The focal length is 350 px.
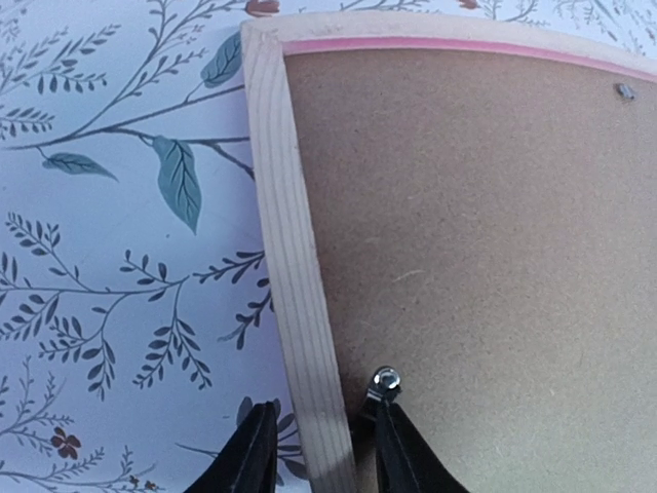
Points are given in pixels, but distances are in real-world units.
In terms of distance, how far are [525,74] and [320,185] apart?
11.1cm

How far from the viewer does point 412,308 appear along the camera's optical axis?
0.355ft

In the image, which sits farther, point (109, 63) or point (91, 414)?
point (109, 63)

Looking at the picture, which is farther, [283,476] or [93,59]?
[93,59]

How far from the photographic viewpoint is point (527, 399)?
0.105 m

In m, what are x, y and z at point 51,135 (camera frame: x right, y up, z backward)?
(-0.118, 0.046, -0.114)

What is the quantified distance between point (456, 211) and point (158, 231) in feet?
0.339

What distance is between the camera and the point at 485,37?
12.9 cm

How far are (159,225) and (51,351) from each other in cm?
6.7

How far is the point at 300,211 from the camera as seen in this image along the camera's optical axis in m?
0.107

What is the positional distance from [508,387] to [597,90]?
0.517 feet

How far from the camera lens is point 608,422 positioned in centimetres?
10.5

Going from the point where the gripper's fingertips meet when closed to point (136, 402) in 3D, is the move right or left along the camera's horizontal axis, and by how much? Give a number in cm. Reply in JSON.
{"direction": "left", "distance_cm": 6.6}

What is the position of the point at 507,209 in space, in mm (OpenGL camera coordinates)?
(67, 12, -117)

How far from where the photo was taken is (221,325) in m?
0.109

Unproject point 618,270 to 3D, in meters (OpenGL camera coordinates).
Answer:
(0.129, -0.013, -0.117)

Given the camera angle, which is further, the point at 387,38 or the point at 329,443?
the point at 387,38

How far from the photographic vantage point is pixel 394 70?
0.403ft

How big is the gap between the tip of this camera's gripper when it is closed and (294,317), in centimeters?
3.2

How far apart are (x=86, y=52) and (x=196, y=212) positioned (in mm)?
105

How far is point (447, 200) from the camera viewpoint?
11.5 cm

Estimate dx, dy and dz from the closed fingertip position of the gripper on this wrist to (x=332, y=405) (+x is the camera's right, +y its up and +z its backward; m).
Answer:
(0.002, 0.003, -0.004)

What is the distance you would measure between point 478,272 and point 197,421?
10.8cm

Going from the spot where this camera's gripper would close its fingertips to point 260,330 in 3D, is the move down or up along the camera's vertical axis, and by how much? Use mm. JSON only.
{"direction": "up", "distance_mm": 23}

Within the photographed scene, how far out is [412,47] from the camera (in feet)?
0.412
